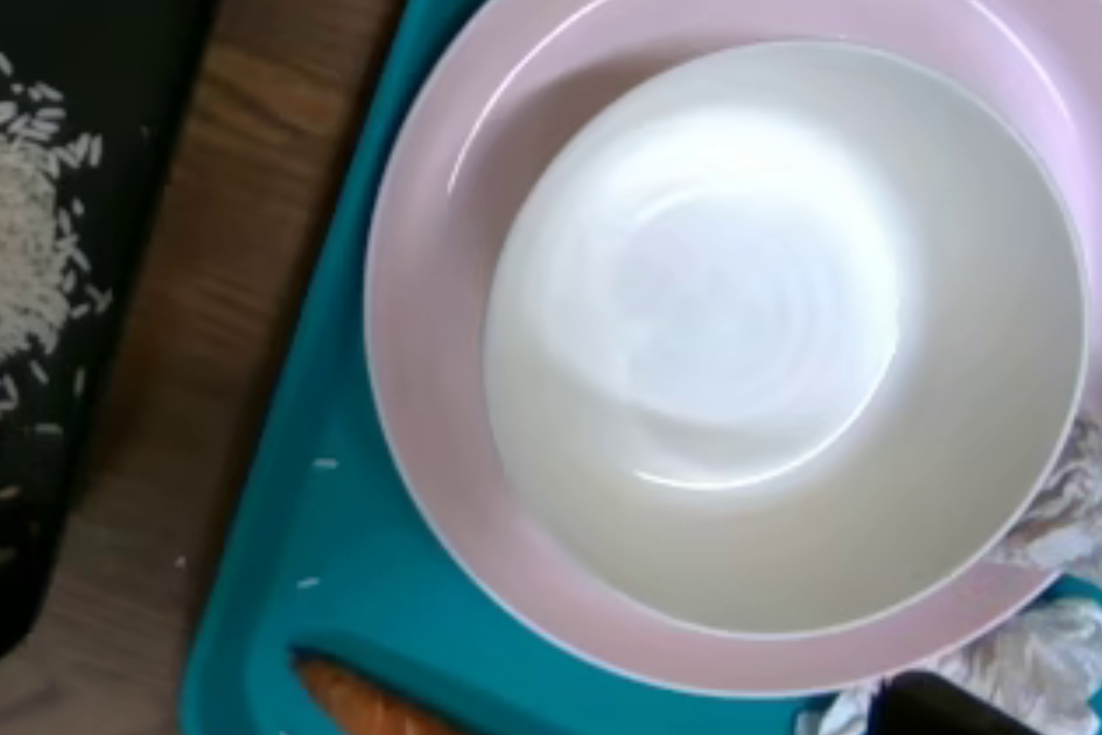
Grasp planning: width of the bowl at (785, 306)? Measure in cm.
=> The bowl at (785, 306): about 12.1 centimeters.
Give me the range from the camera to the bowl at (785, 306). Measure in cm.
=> Looks like 26.5 centimeters.
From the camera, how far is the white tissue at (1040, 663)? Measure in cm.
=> It's 25.8 centimeters away.
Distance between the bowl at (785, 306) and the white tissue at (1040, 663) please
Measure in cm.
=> roughly 10.0 centimeters
